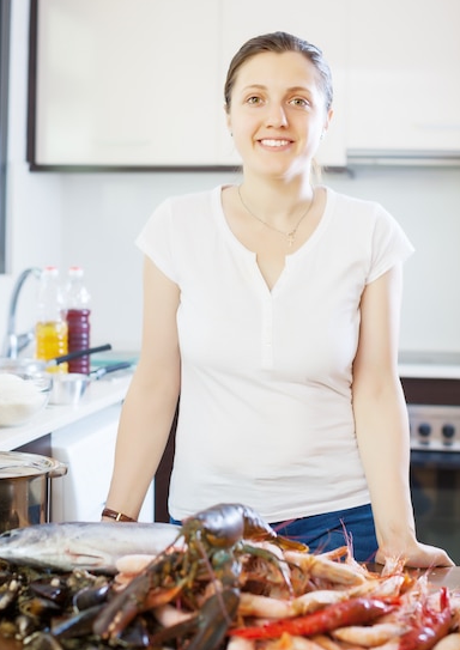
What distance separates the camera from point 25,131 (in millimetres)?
3493

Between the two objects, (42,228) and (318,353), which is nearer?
(318,353)

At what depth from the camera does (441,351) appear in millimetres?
3727

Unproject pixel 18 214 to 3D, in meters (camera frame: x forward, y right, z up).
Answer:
(3.50, -0.72, 0.38)

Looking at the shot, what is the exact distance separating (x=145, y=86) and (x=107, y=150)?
0.81ft

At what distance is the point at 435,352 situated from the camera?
12.2ft

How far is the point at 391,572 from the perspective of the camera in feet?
3.80

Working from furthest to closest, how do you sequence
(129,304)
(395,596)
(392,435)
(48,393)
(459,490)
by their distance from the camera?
(129,304) > (459,490) > (48,393) > (392,435) > (395,596)

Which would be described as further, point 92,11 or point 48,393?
point 92,11

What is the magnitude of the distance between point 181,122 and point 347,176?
678 millimetres

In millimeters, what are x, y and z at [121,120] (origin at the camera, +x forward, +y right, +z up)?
(3458, -365, 689)

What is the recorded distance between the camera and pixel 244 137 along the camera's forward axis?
5.78 feet

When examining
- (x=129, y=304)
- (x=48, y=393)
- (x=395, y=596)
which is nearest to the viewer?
(x=395, y=596)

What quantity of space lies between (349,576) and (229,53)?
8.54 feet

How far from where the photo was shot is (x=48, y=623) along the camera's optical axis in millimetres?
1045

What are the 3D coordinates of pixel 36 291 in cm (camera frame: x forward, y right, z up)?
(357, -67, 12)

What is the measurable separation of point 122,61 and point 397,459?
217cm

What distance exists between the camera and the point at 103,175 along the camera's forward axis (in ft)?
12.6

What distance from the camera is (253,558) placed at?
1074 millimetres

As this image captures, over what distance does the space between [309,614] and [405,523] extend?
2.06 feet

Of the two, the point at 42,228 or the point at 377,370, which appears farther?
the point at 42,228

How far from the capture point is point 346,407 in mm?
1787

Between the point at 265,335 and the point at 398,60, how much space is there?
74.5 inches
